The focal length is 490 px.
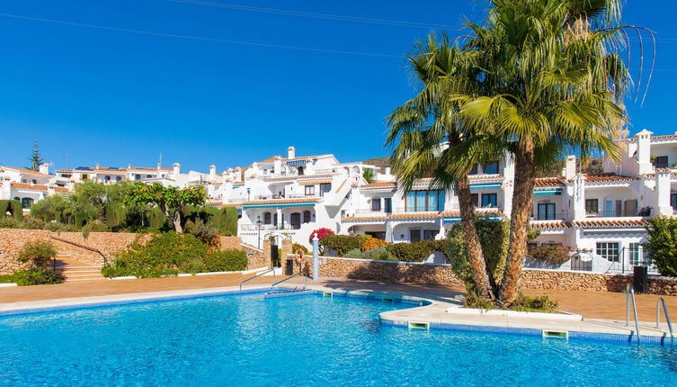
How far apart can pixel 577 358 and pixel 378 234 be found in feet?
102

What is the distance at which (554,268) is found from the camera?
2372 centimetres

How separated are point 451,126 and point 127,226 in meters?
29.5

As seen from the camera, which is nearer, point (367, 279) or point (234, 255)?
point (367, 279)

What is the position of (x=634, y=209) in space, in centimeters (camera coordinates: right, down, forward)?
(1918, 102, 3145)

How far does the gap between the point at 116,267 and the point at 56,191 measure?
4636 cm

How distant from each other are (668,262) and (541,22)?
1243 centimetres

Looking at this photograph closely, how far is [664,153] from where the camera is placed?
3516 cm

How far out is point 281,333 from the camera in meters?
14.3

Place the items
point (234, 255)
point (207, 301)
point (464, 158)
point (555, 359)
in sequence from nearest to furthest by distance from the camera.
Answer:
1. point (555, 359)
2. point (464, 158)
3. point (207, 301)
4. point (234, 255)

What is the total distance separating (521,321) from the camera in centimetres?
1338

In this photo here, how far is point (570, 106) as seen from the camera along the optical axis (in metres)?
12.2

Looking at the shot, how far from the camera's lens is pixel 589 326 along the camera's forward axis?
12914mm

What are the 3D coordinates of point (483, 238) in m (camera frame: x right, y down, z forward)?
(4.72, 1.45, 15.81)

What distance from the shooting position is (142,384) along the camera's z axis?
9.95m

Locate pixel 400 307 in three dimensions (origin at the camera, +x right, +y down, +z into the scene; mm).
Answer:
(2422, 4441, 18938)

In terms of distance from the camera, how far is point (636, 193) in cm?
3125

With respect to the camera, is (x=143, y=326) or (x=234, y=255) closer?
(x=143, y=326)

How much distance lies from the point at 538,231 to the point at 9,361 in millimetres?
26845

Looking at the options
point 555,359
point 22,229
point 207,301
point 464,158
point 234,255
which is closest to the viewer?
point 555,359

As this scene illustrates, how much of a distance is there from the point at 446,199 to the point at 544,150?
24357mm

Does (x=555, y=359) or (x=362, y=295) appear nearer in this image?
(x=555, y=359)

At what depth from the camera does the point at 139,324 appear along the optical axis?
50.5ft
